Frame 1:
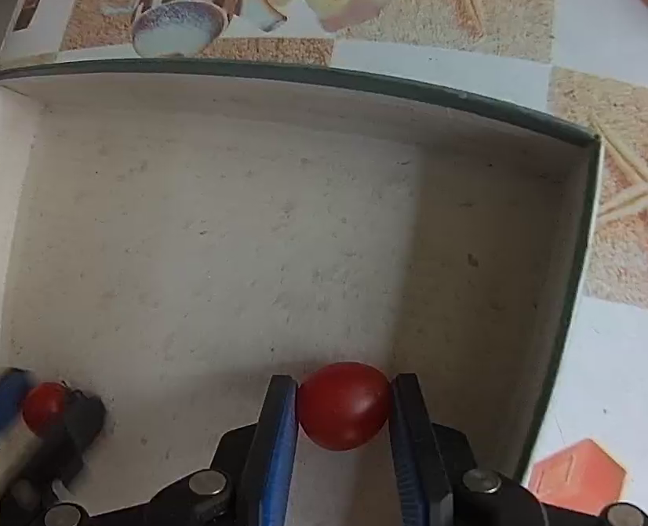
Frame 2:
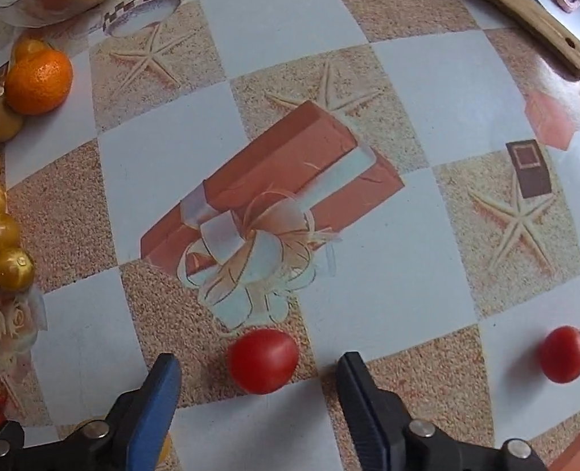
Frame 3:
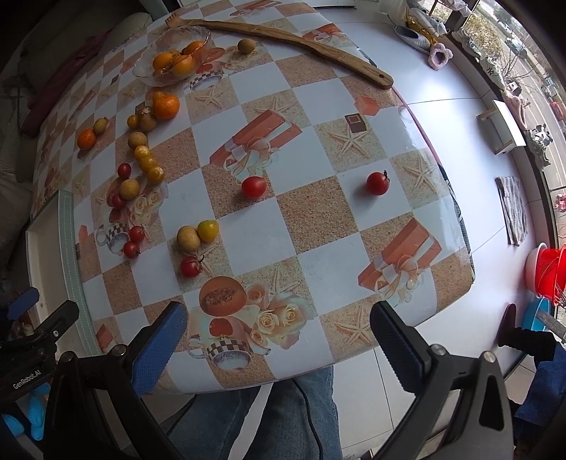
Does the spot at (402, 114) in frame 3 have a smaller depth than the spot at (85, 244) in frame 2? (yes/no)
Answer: No
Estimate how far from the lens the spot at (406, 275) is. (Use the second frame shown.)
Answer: 12.6 centimetres
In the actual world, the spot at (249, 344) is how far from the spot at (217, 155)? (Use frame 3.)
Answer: 20.8 centimetres
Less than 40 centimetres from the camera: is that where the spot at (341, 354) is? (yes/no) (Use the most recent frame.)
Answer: Yes
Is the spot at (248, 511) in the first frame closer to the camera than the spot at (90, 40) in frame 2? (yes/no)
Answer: Yes
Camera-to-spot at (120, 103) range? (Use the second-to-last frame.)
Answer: 14.5 centimetres
